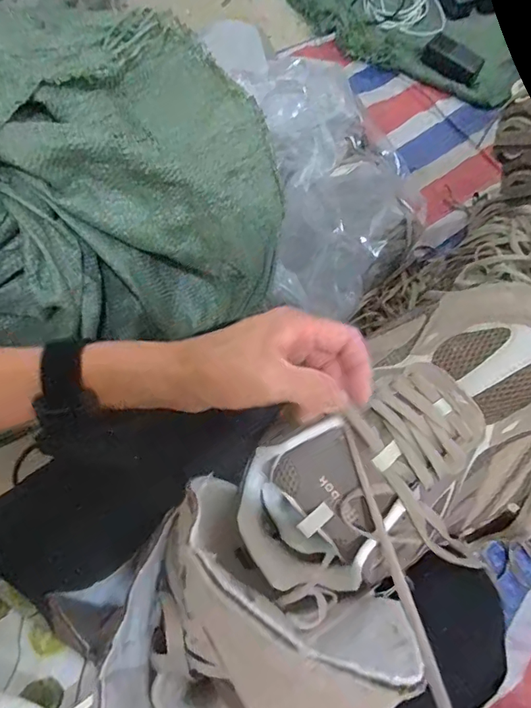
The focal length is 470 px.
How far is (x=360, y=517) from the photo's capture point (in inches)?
11.47

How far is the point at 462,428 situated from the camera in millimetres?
303

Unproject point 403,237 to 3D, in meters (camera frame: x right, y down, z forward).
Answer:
(0.229, -0.193, 0.781)

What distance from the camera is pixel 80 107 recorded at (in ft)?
1.426

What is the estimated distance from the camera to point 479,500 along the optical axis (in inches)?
13.02

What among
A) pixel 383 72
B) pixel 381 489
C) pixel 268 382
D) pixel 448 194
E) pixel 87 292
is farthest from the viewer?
pixel 383 72

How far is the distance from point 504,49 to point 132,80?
3.472 ft

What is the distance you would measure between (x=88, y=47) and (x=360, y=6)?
36.27 inches

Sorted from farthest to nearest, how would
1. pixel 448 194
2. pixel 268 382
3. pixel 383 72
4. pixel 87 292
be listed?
pixel 383 72
pixel 448 194
pixel 87 292
pixel 268 382

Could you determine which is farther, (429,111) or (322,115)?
(429,111)

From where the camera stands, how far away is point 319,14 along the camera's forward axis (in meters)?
1.092

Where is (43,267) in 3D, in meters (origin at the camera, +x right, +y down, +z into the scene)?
(-0.208, -0.081, 0.441)

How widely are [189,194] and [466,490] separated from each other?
35.0 centimetres

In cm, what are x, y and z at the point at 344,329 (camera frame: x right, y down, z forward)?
(4.7, -1.5, 28.2)

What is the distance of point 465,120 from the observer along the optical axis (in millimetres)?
1005

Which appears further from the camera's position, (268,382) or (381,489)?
(381,489)

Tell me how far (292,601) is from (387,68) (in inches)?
44.31

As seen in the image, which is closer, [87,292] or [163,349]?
[163,349]

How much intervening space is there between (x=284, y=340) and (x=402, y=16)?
116.1 centimetres

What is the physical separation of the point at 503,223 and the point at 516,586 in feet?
1.732

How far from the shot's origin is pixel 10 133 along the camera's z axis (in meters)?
0.405

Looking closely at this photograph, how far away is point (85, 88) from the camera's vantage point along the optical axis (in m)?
0.446

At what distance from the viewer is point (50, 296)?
0.441 meters
